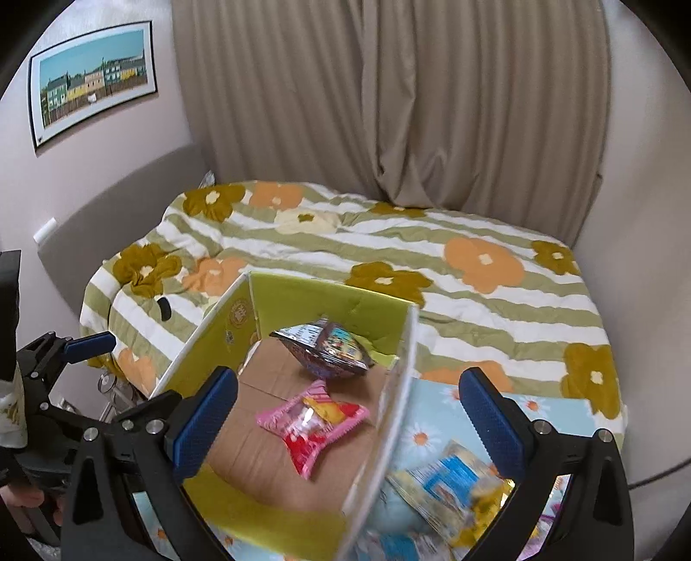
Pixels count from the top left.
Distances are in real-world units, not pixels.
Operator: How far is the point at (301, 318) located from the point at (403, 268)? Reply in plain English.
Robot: Between the point at (301, 318) and the point at (403, 268), the distance is 0.508 m.
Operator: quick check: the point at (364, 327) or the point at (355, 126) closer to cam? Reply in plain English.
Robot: Checking the point at (364, 327) against the point at (355, 126), the one with less depth is the point at (364, 327).
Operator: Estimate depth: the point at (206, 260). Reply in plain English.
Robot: Relative to the camera, the point at (206, 260) sits at a depth of 0.927 m.
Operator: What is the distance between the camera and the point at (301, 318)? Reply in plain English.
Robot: The estimated depth of the point at (301, 318) from the camera is 0.394 m.
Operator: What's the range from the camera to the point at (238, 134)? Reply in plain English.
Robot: The point at (238, 134) sits 1.134 m from the camera.
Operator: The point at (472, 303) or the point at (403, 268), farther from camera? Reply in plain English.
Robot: As for the point at (472, 303) and the point at (403, 268), the farther away is the point at (403, 268).
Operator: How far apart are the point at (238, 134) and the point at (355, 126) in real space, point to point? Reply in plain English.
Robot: The distance of the point at (238, 134) from the point at (355, 126) is about 0.623 m.
